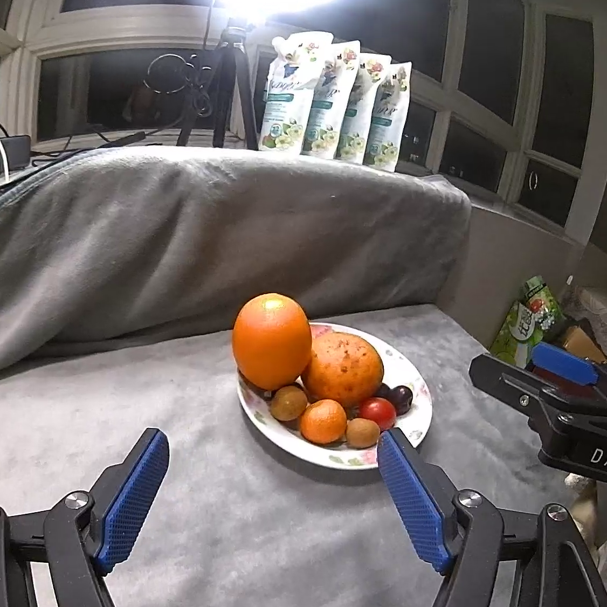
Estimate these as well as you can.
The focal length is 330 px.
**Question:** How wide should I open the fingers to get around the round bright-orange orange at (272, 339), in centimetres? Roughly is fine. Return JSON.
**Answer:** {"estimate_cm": 6}

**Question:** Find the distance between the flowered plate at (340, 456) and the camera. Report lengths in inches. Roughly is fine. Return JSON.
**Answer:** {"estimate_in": 9}

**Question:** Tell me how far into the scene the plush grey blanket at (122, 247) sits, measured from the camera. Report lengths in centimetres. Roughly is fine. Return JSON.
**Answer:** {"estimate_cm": 27}

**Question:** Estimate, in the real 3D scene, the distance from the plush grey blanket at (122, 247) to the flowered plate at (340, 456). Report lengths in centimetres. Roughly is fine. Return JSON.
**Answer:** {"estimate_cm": 25}

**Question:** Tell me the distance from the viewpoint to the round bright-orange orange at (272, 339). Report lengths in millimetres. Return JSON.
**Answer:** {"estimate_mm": 244}

